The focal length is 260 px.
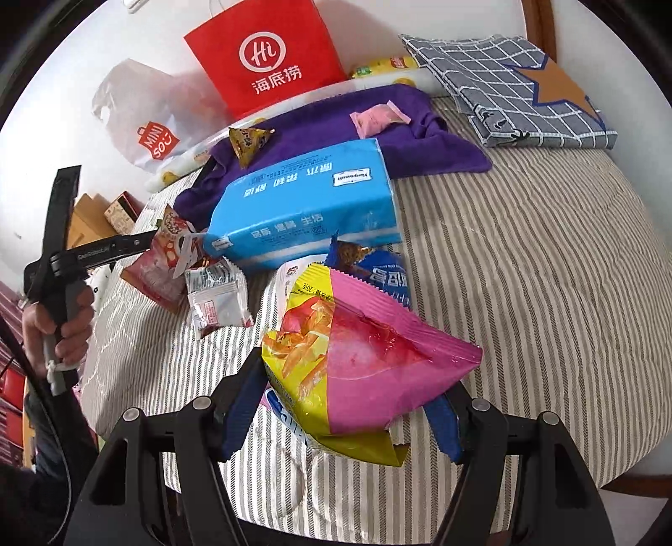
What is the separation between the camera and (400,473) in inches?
4.87

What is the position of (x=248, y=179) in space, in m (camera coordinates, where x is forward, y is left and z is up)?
(0.211, 0.085, 0.097)

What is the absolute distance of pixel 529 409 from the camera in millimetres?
116

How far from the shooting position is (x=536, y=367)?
0.126 m

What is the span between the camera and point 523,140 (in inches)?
7.95

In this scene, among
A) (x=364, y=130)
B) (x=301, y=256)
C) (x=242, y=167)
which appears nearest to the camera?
(x=301, y=256)

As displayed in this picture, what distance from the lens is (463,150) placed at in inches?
8.21

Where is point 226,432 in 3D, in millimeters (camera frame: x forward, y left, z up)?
(63, 35, -44)

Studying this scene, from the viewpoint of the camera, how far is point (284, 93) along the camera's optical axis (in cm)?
36.8

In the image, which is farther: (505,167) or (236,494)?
(505,167)

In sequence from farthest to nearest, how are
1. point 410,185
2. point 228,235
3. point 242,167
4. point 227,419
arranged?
point 242,167
point 410,185
point 228,235
point 227,419

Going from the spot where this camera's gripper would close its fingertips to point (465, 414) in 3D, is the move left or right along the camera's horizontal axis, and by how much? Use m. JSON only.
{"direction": "right", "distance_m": 0.038}

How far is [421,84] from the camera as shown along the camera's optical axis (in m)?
0.298

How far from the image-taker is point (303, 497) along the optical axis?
129mm

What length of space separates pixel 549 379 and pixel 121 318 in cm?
49.4

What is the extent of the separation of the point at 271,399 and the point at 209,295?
12.6 centimetres

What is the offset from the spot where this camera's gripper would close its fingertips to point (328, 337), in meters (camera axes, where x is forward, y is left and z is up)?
(-0.037, 0.006, 0.018)

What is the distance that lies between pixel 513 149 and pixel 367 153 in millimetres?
191

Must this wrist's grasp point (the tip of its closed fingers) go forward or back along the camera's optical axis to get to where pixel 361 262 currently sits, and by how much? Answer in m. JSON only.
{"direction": "forward", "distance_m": 0.039}

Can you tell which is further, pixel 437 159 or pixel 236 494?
pixel 437 159

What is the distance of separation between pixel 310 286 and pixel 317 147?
266mm

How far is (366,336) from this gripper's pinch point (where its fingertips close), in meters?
0.044

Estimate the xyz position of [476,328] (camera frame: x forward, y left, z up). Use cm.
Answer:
(15.2, -8.8, -2.8)

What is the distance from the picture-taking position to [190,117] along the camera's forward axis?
36.4cm

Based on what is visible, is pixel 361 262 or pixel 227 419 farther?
pixel 361 262

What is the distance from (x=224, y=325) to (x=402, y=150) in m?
0.221

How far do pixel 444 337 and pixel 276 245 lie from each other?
0.149 m
